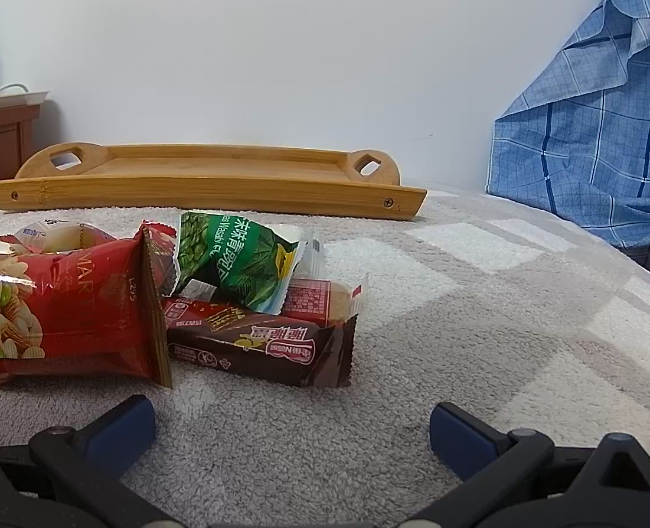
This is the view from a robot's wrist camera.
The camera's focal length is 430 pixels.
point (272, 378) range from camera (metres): 0.162
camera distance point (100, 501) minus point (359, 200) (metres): -0.291
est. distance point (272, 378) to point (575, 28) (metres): 0.857
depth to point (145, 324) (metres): 0.146
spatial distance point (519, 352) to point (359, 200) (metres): 0.190
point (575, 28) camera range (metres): 0.651
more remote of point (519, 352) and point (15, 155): point (15, 155)
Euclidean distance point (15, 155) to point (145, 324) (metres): 0.636
